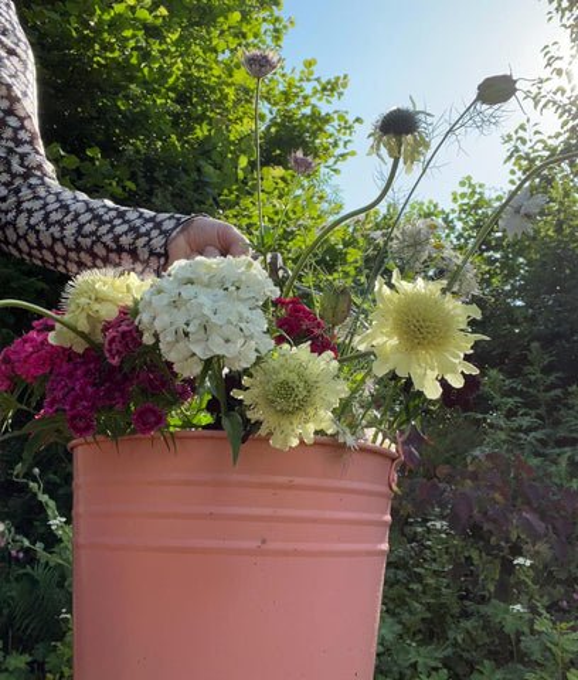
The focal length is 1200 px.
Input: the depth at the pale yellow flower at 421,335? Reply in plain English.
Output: The pale yellow flower at 421,335 has a depth from the camera of 0.74 meters.
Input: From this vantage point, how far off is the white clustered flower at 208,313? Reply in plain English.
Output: The white clustered flower at 208,313 is at a depth of 0.71 meters.
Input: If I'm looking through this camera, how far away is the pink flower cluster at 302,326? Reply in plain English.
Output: The camera sees the pink flower cluster at 302,326 at a depth of 0.79 meters.
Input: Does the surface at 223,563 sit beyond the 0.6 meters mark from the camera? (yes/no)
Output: yes
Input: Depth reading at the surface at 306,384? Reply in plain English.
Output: From the viewpoint of this photo, the surface at 306,384 is 0.73 meters away.
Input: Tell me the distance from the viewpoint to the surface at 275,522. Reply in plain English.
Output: The estimated depth of the surface at 275,522 from the camera is 0.75 meters.
